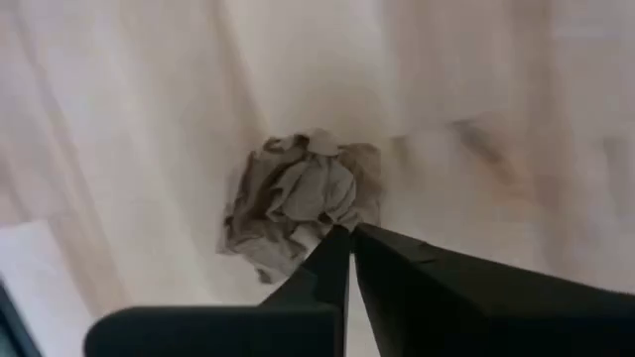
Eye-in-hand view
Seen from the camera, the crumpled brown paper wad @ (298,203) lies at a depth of 12.1 cm.
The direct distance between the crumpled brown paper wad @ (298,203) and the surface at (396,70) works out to 6.0 cm.
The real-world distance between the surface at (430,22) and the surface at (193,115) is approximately 9.2 cm.
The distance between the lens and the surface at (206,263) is 13.7 cm.
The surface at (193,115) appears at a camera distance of 12.3 cm.
